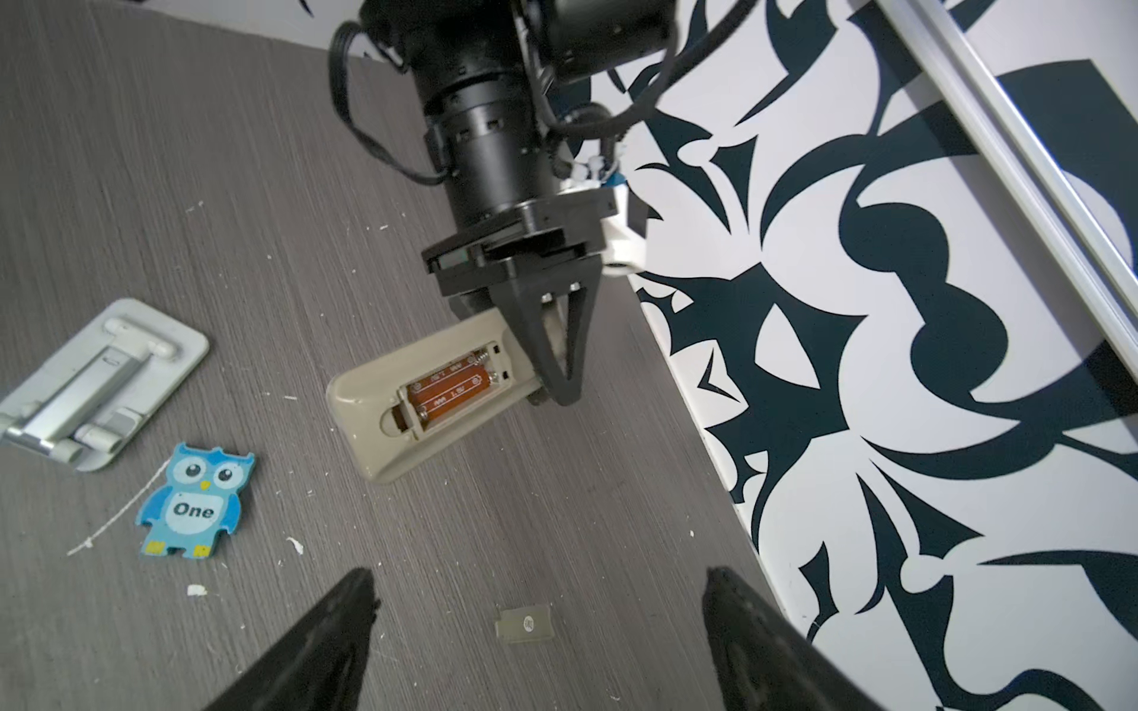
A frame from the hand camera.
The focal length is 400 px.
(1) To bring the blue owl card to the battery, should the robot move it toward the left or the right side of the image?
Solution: right
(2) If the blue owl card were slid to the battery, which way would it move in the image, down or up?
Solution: up
